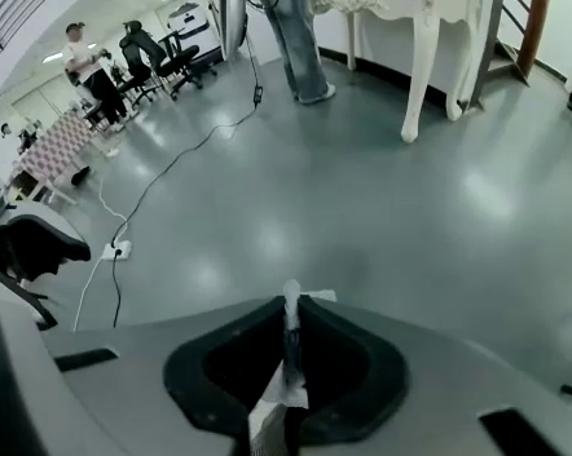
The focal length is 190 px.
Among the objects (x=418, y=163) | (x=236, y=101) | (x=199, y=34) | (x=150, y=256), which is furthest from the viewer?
(x=199, y=34)

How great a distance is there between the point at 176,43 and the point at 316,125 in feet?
7.901

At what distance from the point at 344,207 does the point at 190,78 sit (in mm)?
2582

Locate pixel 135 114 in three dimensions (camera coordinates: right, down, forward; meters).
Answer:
(-2.290, -1.603, 2.225)

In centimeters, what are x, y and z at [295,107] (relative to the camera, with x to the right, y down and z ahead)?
(5.6, -78.3, 112.7)

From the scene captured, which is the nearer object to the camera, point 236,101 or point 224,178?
point 224,178

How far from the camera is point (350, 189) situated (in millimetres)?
749

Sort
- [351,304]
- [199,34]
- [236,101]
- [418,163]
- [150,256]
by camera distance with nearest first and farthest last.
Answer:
[351,304]
[418,163]
[150,256]
[236,101]
[199,34]

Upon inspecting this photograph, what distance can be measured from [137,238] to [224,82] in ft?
6.088

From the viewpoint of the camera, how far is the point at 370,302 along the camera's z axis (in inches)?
21.80

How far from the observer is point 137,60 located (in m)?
1.890

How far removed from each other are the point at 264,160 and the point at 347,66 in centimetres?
125.0

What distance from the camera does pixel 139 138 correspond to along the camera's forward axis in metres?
1.641

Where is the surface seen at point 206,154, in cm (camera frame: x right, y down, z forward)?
(-50.6, -45.1, 113.0)

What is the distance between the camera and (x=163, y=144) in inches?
54.72

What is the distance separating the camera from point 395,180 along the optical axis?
0.708m

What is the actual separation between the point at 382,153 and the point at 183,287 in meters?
1.034

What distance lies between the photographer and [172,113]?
1.710m

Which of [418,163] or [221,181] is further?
[221,181]

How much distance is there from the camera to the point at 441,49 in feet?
1.800

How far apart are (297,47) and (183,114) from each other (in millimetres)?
1351

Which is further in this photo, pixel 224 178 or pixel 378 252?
pixel 224 178

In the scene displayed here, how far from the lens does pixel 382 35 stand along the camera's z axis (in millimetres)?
809
